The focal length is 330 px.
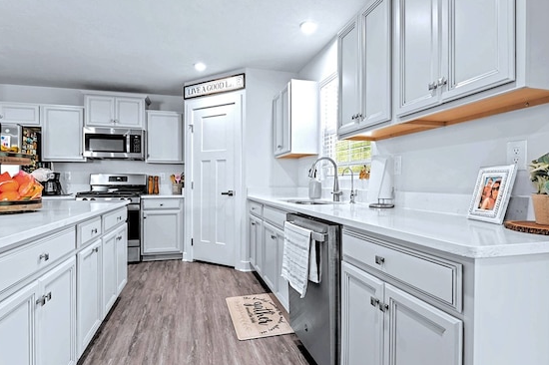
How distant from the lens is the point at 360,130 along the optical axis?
2.15m

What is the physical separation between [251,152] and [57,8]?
7.55ft

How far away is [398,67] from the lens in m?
1.78

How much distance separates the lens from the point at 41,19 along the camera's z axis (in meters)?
2.93

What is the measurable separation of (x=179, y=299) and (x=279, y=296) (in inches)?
39.3

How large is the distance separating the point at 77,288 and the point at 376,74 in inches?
83.6

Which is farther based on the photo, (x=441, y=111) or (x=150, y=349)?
(x=150, y=349)

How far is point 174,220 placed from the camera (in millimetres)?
4712

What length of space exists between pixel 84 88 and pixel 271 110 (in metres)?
2.96

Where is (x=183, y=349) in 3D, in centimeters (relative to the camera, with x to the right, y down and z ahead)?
(-60, 110, 214)

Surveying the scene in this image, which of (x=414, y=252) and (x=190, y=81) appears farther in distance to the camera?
(x=190, y=81)

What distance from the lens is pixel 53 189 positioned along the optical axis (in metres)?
4.76

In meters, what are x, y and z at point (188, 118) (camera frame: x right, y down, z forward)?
(-1.19, -0.89, 4.58)

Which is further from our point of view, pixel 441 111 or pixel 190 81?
pixel 190 81

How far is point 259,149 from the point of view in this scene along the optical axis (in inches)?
165

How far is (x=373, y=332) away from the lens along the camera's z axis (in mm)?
1381

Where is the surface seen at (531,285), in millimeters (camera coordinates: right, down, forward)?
(760, 306, 970)

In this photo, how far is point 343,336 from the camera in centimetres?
164

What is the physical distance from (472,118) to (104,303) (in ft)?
8.73

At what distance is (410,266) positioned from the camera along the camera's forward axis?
1.16m

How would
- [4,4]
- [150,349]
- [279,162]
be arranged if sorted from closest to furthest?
[150,349], [4,4], [279,162]

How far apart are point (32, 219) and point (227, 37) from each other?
245 cm

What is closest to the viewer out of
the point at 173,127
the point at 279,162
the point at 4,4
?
the point at 4,4
